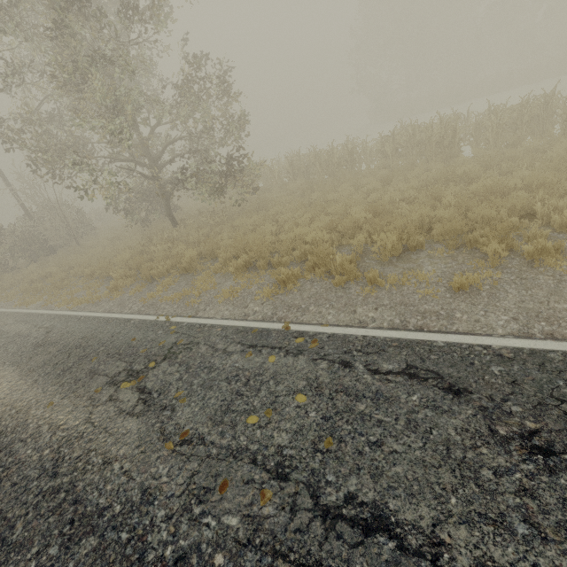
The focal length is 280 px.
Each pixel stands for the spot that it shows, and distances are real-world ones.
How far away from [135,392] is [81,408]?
98cm

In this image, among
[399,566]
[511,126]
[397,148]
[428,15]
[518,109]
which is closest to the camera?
[399,566]

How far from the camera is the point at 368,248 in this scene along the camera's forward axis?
729cm

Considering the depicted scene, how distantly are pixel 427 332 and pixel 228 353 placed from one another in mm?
3195

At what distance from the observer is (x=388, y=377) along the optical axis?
141 inches

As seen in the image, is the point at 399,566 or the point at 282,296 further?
the point at 282,296

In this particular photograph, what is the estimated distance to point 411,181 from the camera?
9.52 meters

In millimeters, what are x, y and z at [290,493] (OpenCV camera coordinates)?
(64, 2021, 2734)

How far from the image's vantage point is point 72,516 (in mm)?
3168

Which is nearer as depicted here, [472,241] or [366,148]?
[472,241]

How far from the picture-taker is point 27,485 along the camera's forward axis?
371 cm

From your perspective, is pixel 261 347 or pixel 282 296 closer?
pixel 261 347

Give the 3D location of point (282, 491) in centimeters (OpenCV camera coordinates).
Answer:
(-1, 203, 277)

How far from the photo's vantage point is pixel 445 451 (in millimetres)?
2674

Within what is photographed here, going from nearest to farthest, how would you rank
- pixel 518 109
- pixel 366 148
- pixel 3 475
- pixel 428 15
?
1. pixel 3 475
2. pixel 518 109
3. pixel 366 148
4. pixel 428 15

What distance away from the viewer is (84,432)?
4.23 meters

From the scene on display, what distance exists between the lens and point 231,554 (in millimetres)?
2455

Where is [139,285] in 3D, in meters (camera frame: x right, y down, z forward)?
(-4.90, 0.08, 9.66)

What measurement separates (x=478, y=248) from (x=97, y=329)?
30.3ft

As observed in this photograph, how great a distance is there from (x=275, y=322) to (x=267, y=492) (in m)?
2.94

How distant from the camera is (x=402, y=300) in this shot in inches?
201

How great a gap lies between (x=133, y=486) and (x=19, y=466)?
217 centimetres
